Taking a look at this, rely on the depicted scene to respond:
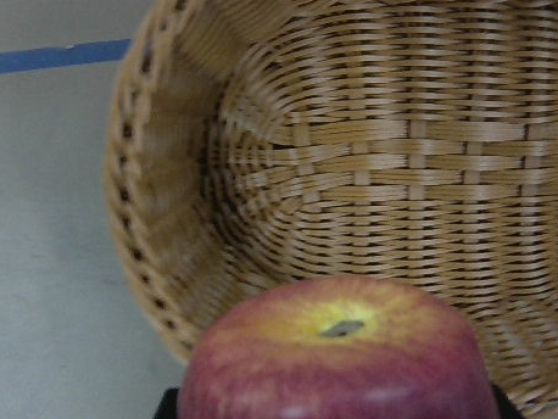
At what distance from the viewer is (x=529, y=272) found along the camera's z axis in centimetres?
32.9

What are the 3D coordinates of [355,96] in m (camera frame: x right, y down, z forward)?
(0.041, -0.061, 0.303)

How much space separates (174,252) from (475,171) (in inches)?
6.74

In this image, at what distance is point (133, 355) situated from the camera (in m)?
0.329

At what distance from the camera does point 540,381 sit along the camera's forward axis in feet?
0.941

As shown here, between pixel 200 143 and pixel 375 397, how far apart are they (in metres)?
0.216

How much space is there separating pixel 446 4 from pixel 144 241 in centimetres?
20.0

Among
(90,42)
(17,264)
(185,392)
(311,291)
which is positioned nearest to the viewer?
(185,392)

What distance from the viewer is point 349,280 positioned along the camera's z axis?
15.1 cm

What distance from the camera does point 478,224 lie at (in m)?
0.322

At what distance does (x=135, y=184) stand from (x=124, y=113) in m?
0.030

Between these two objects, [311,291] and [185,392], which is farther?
[311,291]

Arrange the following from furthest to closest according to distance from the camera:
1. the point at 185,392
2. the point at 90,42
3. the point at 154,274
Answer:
the point at 90,42 → the point at 154,274 → the point at 185,392

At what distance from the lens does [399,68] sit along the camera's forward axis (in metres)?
0.303

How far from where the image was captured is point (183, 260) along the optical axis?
0.275m

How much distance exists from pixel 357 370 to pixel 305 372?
1.0 centimetres

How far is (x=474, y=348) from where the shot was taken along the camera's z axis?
13.8 cm

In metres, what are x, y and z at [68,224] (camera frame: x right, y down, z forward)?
(-0.114, 0.008, 0.309)

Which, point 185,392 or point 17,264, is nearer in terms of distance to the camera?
point 185,392

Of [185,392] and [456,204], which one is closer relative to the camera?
[185,392]

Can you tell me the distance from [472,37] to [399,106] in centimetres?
5.4

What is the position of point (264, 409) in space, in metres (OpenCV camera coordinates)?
(-0.002, 0.036, 0.102)

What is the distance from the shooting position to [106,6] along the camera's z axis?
0.946 feet
